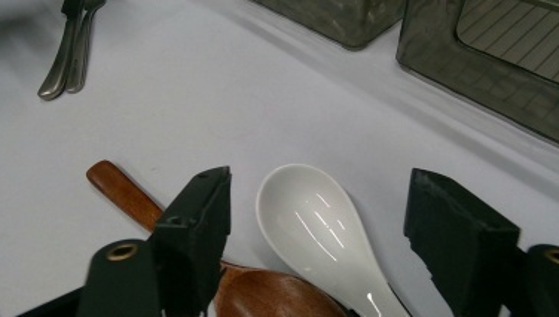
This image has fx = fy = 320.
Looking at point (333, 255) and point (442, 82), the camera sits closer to point (333, 255).
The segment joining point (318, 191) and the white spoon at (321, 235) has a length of 2 cm.
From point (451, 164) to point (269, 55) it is 15 cm.
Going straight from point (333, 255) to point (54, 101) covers 24 cm.
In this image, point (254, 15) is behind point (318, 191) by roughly 13 cm.
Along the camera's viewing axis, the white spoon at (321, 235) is 14 cm out.
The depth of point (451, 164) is 16 cm.
